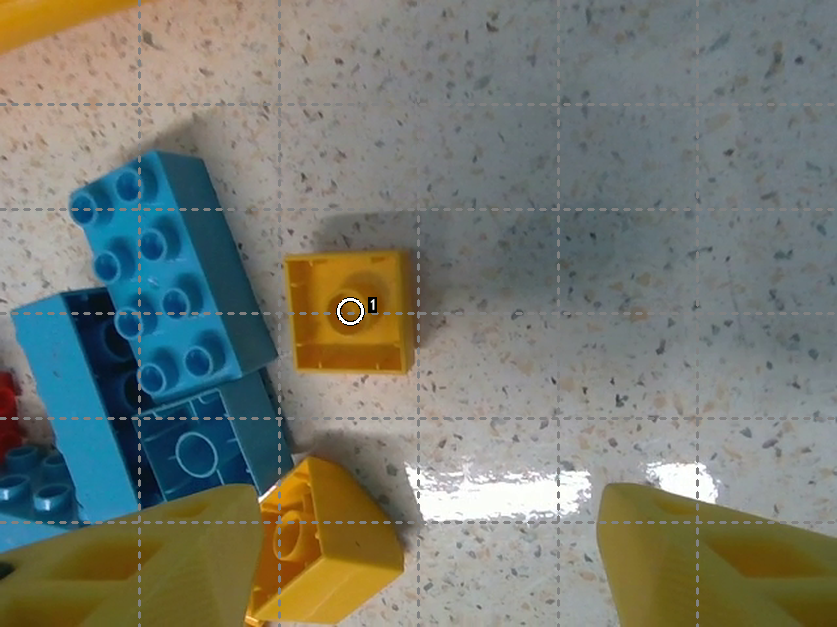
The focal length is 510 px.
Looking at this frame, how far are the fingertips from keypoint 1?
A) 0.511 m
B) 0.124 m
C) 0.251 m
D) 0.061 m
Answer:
D
